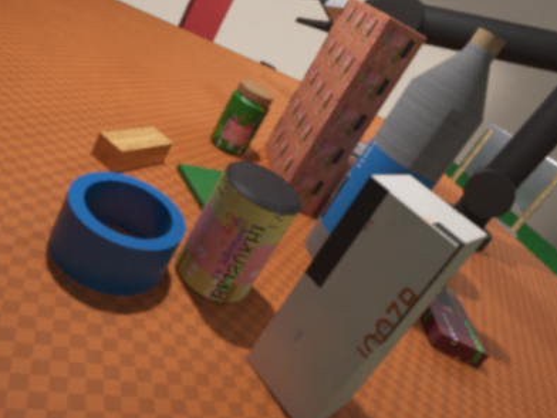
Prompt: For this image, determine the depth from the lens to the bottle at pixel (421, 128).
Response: Roughly 50.4 cm

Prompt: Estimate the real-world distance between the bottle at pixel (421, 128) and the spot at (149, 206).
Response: Roughly 28.4 cm

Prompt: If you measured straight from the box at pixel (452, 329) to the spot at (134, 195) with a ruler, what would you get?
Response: Roughly 38.9 cm

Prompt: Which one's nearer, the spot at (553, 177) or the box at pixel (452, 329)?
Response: The box at pixel (452, 329)

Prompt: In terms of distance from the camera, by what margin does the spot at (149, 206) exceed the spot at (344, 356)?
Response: Roughly 8.9 cm

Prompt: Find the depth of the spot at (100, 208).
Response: Roughly 43.1 cm

